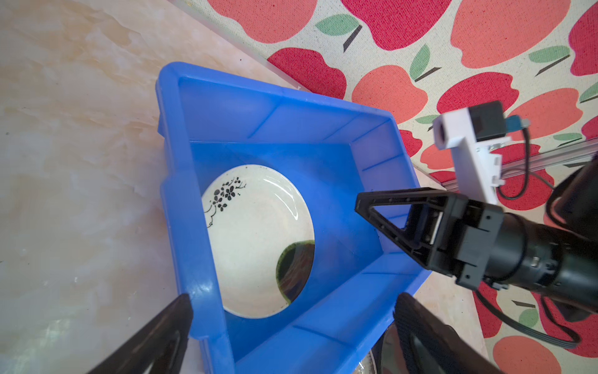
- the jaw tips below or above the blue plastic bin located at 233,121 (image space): Below
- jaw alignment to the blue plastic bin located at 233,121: Left 6.1 centimetres / up 4.3 centimetres
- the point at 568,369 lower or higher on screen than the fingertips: Lower
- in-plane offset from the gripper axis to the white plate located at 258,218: Left 4.0 centimetres / down 5.9 centimetres
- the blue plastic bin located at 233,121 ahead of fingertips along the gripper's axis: 16.4 centimetres
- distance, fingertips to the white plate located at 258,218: 16.0 centimetres
